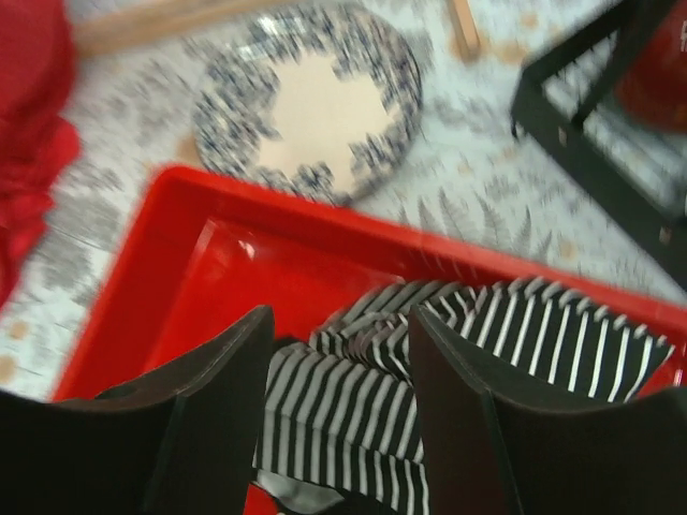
> side-to-side offset of the black-and-white striped garment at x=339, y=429 from fingertips
(Unit: centimetres)
Looks like 0.1 centimeters left.
> Would you need to slide right to line up with the red cloth at x=39, y=144? Reply YES or NO.
NO
> How far past the fingertips, in the pointing direction, is the red cloth at x=39, y=144 in centimetres?
That'd be 29.1 centimeters.
